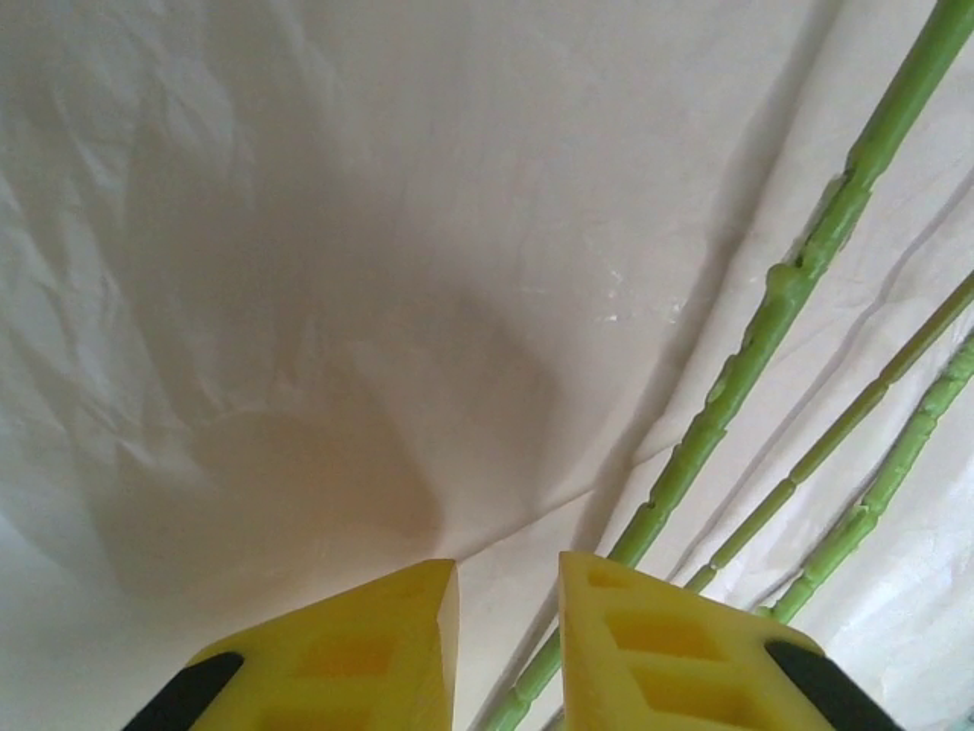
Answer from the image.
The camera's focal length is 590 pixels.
Estimate the straight-line distance from the gripper tips to the green stem at pixel (860, 518). A rough figure will do. 4 inches
So if I just push forward from here, do I pass within 1.8 inches of the green stalk at pixel (840, 434)? nope
Teleop check — nudging the hand 0.8 inches forward, would it still be short of the green stalk at pixel (840, 434)? yep
